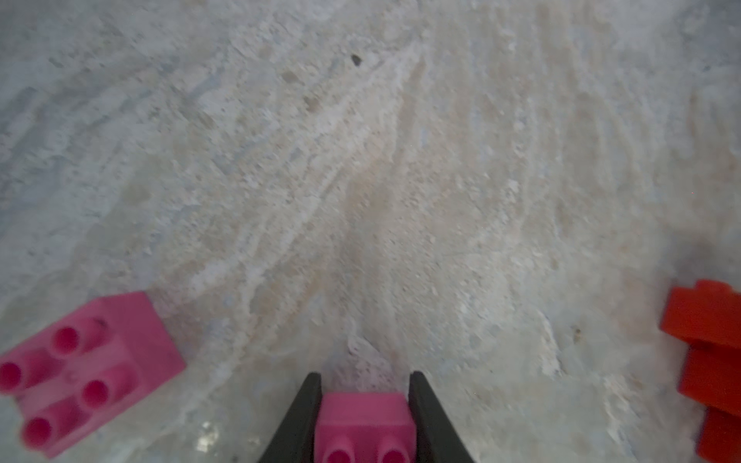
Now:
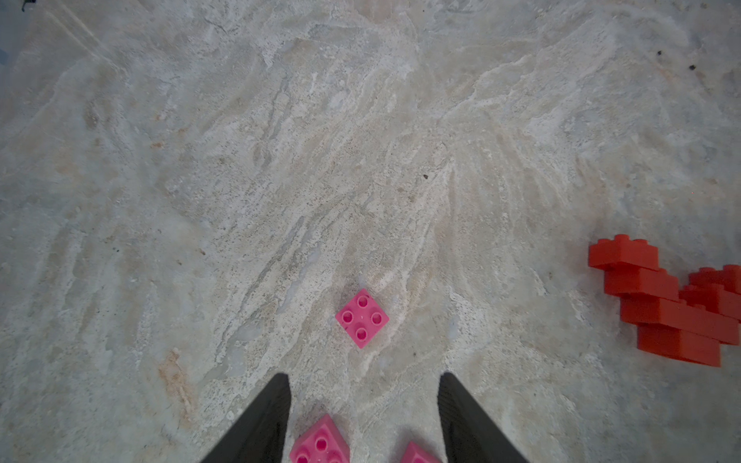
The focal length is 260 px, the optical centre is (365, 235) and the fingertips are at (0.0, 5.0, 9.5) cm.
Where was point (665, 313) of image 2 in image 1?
out of view
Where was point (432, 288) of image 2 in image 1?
[310, 317]
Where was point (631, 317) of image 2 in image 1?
[716, 456]
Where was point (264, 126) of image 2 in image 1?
out of view
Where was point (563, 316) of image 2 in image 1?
[583, 426]
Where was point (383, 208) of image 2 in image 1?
[239, 111]
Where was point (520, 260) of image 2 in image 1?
[521, 290]
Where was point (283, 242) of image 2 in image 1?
out of view
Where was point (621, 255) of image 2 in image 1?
out of view
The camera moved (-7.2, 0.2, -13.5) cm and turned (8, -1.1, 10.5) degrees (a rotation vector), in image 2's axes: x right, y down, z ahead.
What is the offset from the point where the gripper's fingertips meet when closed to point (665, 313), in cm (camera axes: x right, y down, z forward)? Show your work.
In image 1: out of view, so can't triangulate
Depth ~ 20.3 cm
Right of the camera ~ 23.6 cm
Down from the camera ~ 5.7 cm
From the fingertips = (right, down, depth) - fingertips = (23.6, 5.7, 20.3) - (0.0, 5.0, 9.5) = (23.6, 0.7, 10.8) cm
Between the fingers? no
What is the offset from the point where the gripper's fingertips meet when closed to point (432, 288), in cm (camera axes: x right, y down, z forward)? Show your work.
In image 1: (310, 317)
Lens distortion: small
Corrected for the turn = (310, 317) rotated by (-8, 1.1, -10.5) degrees = (332, 367)
Shift in x = 332 - 432 = -100 px
Pixels from centre = 332 - 365 = -33 px
Depth = (focal length * move right - pixels from centre * move ahead) / shift = (260 * (-7.2) - (-33) * (-13.5)) / (-100) = (-1872 - 445.5) / (-100) = -2317.5 / (-100) = 23.2 cm
Right of the camera ~ 6.0 cm
Down from the camera ~ 4.4 cm
From the fingertips = (right, down, depth) - fingertips = (6.0, 4.4, 23.2) - (0.0, 5.0, 9.5) = (6.0, -0.6, 13.7) cm
Between the fingers? no
